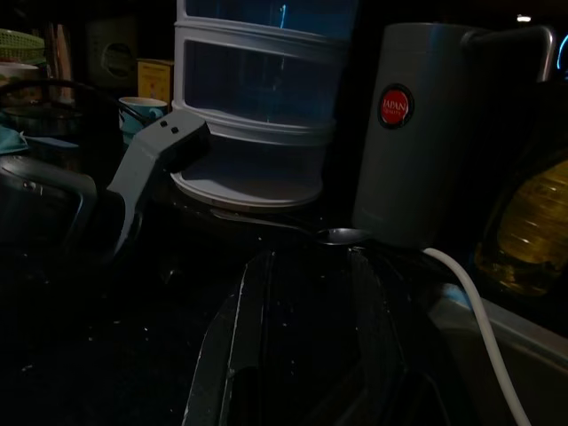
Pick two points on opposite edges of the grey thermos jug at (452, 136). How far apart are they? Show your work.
Physical span ≈ 21.6 cm
Opposite edges: (436, 234), (471, 27)
Span in pixels = sqrt((471 - 436)^2 + (234 - 27)^2) = 210 px
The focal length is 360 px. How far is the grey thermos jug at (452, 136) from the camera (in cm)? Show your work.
Depth = focal length * physical span / span in pixels = 360 * 21.6 / 210 = 37.0 cm
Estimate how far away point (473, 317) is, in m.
0.369
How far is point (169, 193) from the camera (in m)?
0.473
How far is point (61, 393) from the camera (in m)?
0.194
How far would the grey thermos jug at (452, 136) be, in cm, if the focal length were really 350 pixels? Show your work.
Depth = focal length * physical span / span in pixels = 350 * 21.6 / 210 = 36.0 cm
